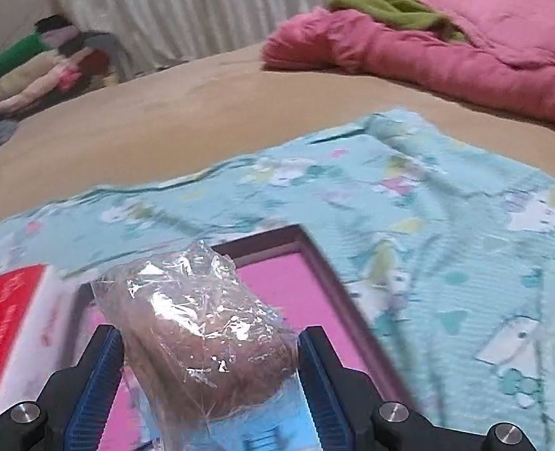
more distant of the brown sponge seen at (x=209, y=343) / the point at (x=432, y=27):
The point at (x=432, y=27)
the point at (x=371, y=189) range from camera:
47.2 cm
farther from viewpoint the point at (x=341, y=73) vs the point at (x=443, y=107):
The point at (x=341, y=73)
depth to the point at (x=291, y=256):
38.4 cm
the point at (x=58, y=181) → the brown sponge seen at (x=209, y=343) length:
73.8 cm
sensor-to-point at (x=58, y=181) distance:
70.4 cm
estimated 3D distance, the point at (x=341, y=73) to the point at (x=371, y=189):
60.9 cm
